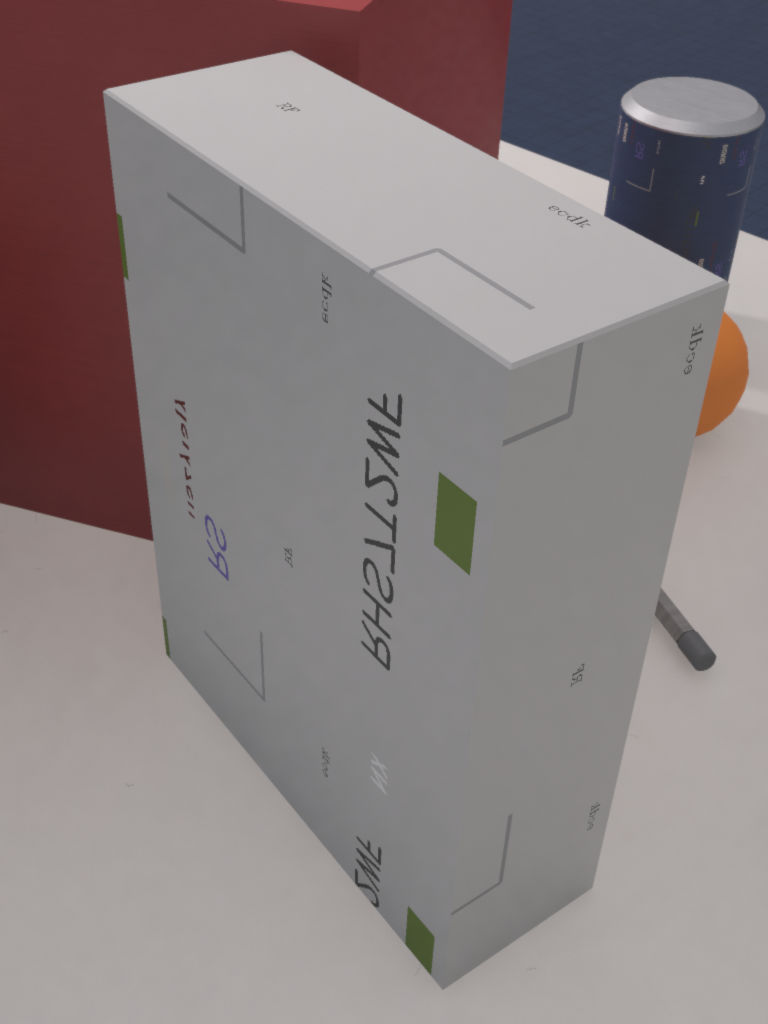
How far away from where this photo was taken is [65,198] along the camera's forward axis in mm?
421

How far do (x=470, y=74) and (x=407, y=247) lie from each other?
0.26 m

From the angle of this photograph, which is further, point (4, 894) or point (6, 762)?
point (6, 762)

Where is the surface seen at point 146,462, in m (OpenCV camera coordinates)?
(-0.076, -0.016, 0.401)

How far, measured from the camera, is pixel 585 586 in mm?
283

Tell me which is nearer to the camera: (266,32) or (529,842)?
(529,842)

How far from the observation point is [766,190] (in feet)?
7.53

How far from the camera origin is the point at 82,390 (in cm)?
47.0

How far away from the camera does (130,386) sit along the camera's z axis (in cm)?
46.2

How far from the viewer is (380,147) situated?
11.86 inches

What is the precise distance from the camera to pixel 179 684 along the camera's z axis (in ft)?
1.46

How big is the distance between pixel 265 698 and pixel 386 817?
6.4 cm

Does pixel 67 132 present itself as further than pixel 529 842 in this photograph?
Yes

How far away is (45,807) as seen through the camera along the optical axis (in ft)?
1.32

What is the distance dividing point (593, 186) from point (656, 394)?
56.7 centimetres

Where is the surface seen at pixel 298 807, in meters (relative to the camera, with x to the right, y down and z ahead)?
(-0.027, 0.095, 0.400)

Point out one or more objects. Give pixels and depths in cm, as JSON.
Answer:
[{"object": "box", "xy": [404, 477], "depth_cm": 27.0}]

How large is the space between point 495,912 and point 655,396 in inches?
6.52
